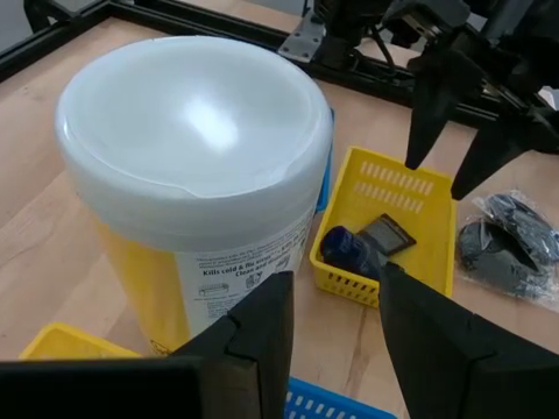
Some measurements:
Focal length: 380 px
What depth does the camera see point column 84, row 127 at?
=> It's 5.2 inches away.
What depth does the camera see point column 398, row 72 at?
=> It's 21.7 inches away.
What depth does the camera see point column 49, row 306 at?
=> It's 12.0 inches away.
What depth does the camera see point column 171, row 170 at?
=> It's 4.9 inches away.
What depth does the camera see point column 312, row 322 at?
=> It's 12.5 inches away.
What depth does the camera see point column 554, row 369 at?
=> It's 1.6 inches away.
